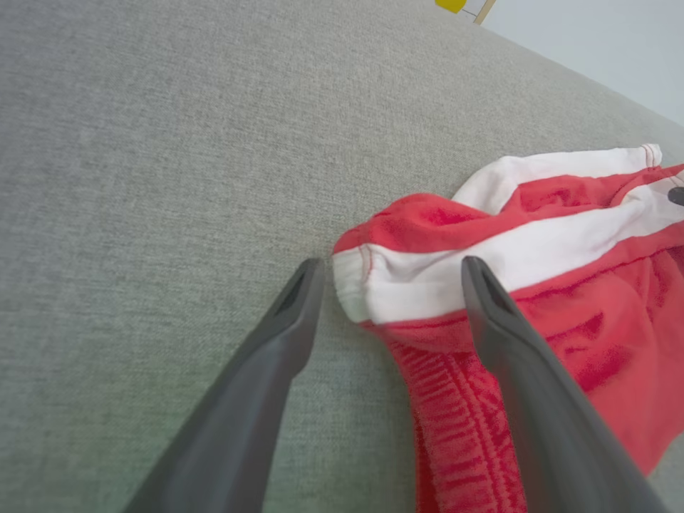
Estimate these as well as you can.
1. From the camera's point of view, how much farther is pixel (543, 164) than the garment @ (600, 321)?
5cm
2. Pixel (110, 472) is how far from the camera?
9cm
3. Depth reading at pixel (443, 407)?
11cm
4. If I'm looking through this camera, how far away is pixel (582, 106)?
27cm
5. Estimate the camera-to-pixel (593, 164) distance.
21cm
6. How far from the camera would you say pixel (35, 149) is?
12cm
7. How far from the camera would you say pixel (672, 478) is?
15cm
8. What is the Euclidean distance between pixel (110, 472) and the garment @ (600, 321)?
18cm
